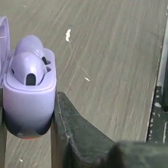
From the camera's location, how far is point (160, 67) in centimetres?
50.0

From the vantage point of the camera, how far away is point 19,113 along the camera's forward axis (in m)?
0.107

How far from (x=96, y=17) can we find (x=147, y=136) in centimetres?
23.4

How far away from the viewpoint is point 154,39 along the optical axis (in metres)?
0.545

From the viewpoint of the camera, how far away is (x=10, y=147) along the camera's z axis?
1.058 ft

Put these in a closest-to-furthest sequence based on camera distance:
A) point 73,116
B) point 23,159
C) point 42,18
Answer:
point 73,116
point 23,159
point 42,18

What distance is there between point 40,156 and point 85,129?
246 mm

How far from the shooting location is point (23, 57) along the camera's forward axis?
109mm

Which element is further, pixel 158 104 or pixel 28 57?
pixel 158 104

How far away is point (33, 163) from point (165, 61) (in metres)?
0.292

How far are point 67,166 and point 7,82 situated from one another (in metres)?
0.043

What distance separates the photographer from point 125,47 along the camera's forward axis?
0.504m

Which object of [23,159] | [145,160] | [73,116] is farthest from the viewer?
[23,159]

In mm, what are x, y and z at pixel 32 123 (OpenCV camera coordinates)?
(-19, 15, 110)

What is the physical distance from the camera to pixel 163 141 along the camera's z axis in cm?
40.4

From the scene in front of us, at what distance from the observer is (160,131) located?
16.23 inches

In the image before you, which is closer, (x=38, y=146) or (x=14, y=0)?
(x=38, y=146)

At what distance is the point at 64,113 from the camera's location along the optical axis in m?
0.112

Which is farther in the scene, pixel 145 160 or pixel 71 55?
pixel 71 55

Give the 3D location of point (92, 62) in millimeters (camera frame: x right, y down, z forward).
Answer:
(12, -33, 455)

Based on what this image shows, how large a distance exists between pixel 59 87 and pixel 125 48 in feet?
0.506

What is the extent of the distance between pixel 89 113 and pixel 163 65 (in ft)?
0.582

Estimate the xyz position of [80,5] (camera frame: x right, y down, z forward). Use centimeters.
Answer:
(-0.6, -14.3, 54.1)
